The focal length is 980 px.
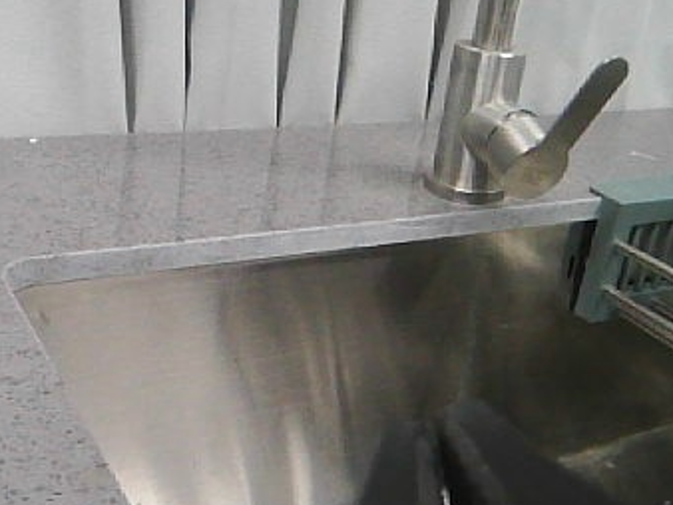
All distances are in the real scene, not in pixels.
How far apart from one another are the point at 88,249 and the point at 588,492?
404 mm

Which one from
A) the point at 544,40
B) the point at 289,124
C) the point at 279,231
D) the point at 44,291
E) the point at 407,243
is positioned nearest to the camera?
the point at 44,291

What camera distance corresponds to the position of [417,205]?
1.952 ft

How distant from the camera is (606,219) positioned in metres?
0.646

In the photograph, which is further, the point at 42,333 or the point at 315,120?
the point at 315,120

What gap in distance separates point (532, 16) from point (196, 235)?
38.4 centimetres

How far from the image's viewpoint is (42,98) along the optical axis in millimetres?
601

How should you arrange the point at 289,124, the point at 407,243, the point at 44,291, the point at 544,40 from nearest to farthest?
the point at 44,291, the point at 407,243, the point at 289,124, the point at 544,40

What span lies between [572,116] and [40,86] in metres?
0.311

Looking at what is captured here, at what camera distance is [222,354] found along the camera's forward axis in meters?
0.532

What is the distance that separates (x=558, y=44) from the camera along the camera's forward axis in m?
0.795

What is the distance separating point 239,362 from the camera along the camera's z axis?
538 millimetres

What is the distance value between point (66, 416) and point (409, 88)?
46.0cm

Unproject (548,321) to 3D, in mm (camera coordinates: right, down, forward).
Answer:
(142, 46, 660)

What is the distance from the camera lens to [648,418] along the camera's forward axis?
1.992 ft

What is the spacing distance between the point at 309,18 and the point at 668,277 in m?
0.287

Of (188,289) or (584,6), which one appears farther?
(584,6)

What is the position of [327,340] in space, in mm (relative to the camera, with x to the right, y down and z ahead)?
(-5, 51, 567)

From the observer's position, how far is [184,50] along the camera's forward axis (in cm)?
63.5

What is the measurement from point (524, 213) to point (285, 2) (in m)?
0.210

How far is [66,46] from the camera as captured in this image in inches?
23.47

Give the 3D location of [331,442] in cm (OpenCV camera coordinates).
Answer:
(-0.3, 11.8, 60.4)

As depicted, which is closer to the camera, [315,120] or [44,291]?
[44,291]
